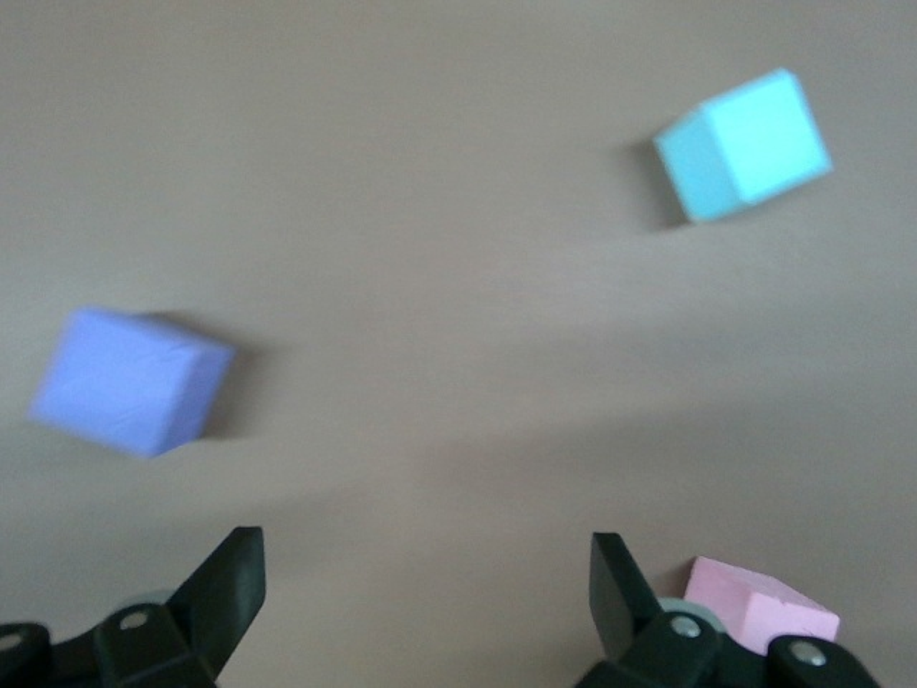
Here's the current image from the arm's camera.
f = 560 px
[request] Looking at this image, would you say the pink block near (760, 609) sits within 400 mm of the gripper's fingertips in a direct line?
[reply] Yes
[request] gripper needs to back off from the light-blue cube near (750, 144) — up or down in the frame?
[reply] down
[request] To place the light-blue cube near (750, 144) at the horizontal centre of the image, should we move it left or right?
[reply] left
